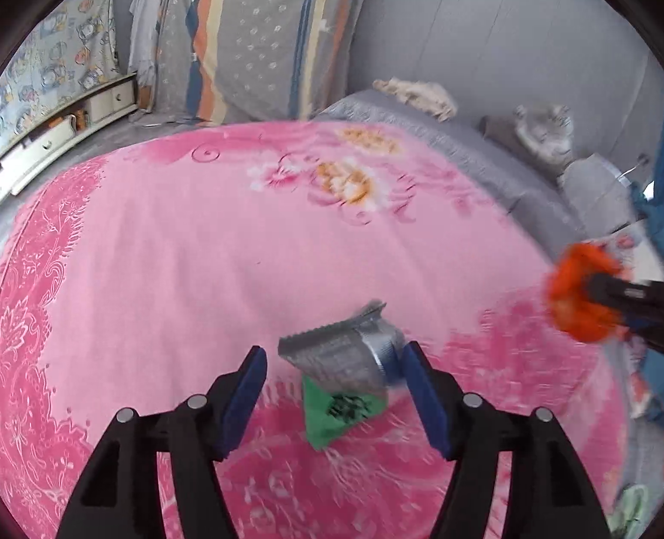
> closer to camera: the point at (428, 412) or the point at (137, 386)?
the point at (428, 412)
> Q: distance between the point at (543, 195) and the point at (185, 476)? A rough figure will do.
about 153 cm
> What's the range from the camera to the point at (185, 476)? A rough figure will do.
about 4 cm
